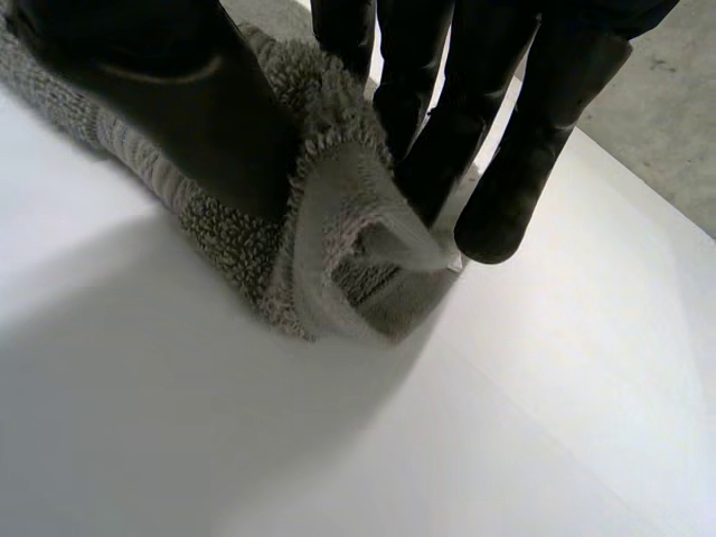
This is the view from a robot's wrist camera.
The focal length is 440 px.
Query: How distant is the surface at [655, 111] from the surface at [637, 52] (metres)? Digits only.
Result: 0.075
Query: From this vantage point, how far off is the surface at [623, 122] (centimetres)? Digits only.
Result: 56.1
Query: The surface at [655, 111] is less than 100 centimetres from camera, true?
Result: Yes.
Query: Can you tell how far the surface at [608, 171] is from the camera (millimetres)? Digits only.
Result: 531
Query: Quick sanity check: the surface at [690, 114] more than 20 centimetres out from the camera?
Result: Yes.
